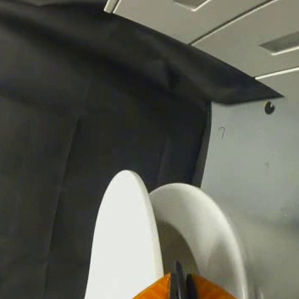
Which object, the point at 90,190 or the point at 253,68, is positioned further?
the point at 90,190

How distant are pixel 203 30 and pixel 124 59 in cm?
90.8

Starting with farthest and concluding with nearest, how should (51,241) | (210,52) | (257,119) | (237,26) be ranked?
(51,241) > (257,119) > (210,52) > (237,26)

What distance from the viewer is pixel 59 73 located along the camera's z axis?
1.078 m

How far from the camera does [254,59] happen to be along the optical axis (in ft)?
1.040

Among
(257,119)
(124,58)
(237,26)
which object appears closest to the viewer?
(237,26)

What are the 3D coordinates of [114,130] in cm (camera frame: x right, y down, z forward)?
(-13.8, -8.8, 108.9)

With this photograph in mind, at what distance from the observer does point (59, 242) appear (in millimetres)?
965

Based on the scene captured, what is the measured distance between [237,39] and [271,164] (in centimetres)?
52.3

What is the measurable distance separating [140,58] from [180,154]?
50.3 centimetres

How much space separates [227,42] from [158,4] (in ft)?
0.319

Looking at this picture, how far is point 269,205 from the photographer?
0.667 metres

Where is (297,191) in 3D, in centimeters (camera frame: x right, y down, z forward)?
(35.4, 11.7, 59.6)

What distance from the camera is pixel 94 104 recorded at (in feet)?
3.581

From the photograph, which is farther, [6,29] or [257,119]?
[6,29]

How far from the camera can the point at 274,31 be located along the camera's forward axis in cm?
24.2

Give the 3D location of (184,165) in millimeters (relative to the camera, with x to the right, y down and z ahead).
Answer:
(140, 75, 1116)

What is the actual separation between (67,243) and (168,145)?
598 millimetres

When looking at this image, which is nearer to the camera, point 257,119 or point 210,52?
point 210,52

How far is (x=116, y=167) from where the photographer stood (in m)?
1.060

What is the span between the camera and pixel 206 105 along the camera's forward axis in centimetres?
117.2

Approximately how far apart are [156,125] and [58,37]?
0.626 m

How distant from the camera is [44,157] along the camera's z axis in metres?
1.017
